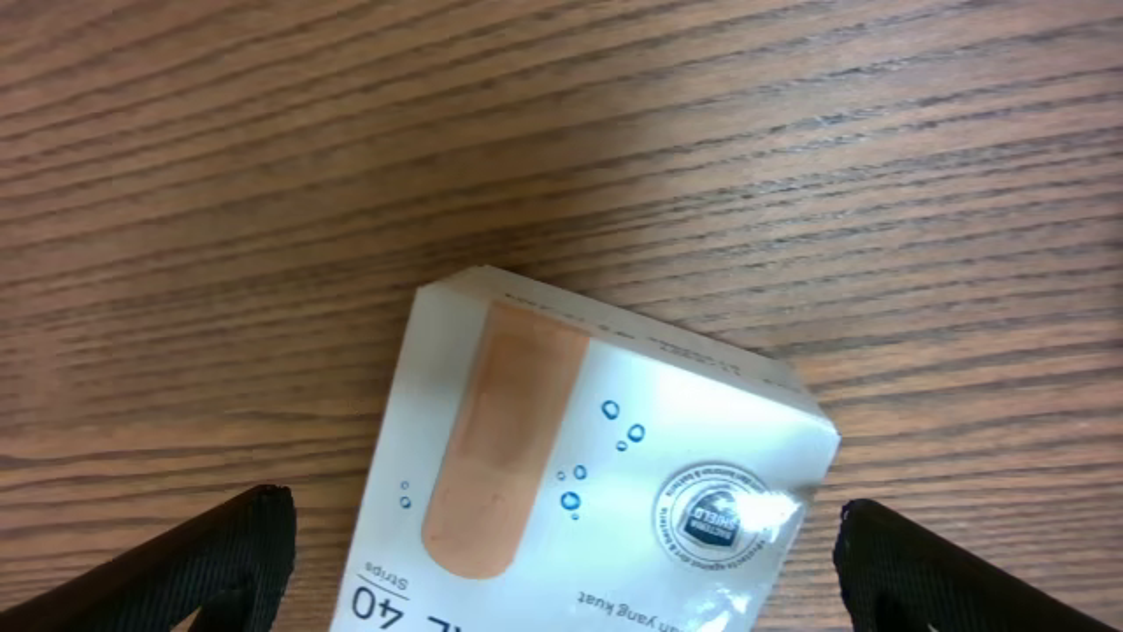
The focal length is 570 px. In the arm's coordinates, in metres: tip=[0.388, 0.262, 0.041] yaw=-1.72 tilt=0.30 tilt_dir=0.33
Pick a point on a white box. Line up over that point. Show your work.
White box: at (602, 511)
Where the gripper would land: (568, 483)
Offset right in the image ≈ 0.006 m
Offset up in the image ≈ -0.005 m
Image right, in the arm's axes = (cos(yaw), sin(yaw)) = (cos(-1.72), sin(-1.72)) = (-0.149, -0.989)
Image up, in the arm's axes = (-sin(yaw), cos(yaw)) = (0.989, -0.149)
Move = offset right * image right + offset up * image up = 0.006 * (-0.149, -0.989) + (-0.005) * (0.989, -0.149) = (-0.006, -0.005) m
Goal = tip + move = (0.388, 0.262) + (-0.006, -0.005) = (0.382, 0.257) m
Distance to move = sqrt((-0.006)^2 + (-0.005)^2) = 0.008 m
Lined up already (within 0.02 m)? 0.008 < 0.02, so yes
